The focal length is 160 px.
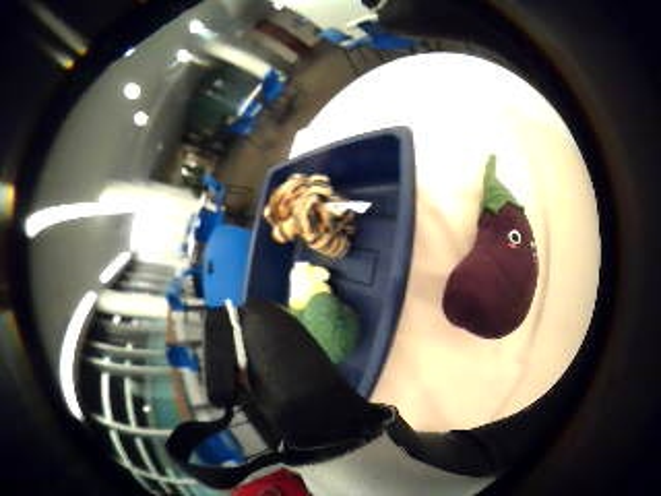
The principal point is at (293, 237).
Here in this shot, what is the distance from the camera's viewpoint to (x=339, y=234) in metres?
0.231

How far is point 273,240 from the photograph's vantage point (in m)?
0.298

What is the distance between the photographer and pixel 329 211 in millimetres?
207
